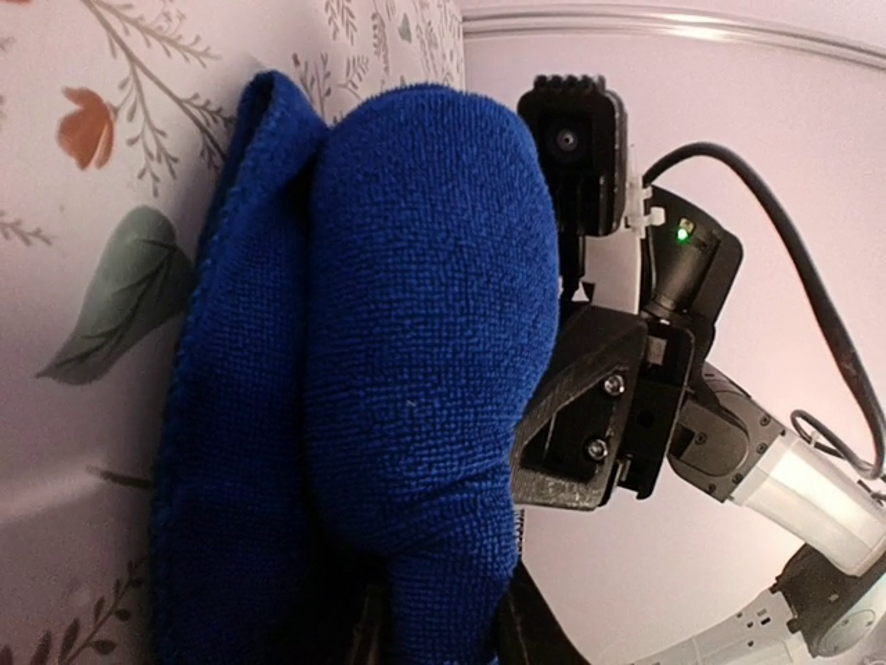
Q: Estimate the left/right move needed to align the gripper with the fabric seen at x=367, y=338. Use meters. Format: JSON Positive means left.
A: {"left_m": 0.011}
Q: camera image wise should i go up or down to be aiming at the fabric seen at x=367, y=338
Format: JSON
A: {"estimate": "up"}
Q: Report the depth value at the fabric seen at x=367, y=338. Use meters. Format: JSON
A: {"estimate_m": 0.072}
